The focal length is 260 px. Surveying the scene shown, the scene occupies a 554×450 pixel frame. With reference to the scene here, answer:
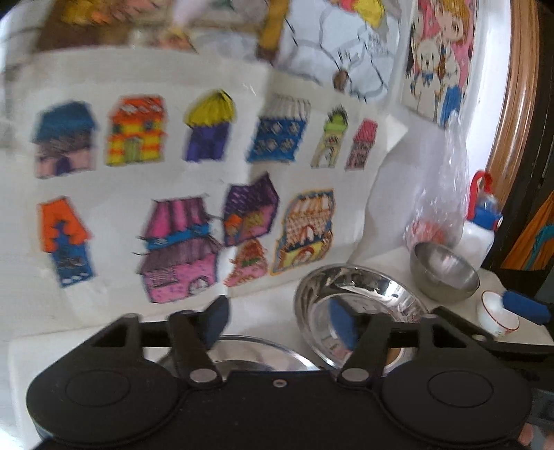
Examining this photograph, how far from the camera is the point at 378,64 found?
0.222 metres

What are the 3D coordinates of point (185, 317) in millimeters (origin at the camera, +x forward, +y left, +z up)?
(94, 37, -31)

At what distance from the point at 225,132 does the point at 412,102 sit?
0.871 ft

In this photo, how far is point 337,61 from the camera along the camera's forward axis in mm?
198

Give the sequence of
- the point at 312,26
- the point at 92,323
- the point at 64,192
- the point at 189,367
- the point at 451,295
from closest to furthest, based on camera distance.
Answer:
the point at 189,367, the point at 64,192, the point at 312,26, the point at 92,323, the point at 451,295

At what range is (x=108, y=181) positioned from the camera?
0.152 metres

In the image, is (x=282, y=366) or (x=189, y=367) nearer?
(x=189, y=367)

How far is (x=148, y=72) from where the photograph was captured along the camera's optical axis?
128 millimetres

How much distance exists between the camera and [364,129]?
0.864 ft

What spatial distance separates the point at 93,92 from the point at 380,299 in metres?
0.349

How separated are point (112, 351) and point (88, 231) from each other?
14.4cm

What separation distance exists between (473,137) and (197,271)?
625mm

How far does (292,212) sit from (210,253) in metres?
0.094

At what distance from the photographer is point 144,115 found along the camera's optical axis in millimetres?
143

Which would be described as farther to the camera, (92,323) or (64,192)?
(92,323)

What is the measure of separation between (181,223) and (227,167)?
0.060 meters

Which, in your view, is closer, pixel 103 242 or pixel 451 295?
pixel 103 242

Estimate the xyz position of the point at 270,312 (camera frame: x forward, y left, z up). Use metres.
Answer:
(0.274, 0.010, -0.080)

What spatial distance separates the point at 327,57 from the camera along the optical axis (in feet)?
0.626

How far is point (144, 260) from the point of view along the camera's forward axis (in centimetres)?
20.2

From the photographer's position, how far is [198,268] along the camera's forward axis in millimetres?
241

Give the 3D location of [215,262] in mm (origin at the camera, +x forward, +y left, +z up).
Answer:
(246, 62, -23)

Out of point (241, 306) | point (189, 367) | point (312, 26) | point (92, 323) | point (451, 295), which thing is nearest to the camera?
point (189, 367)
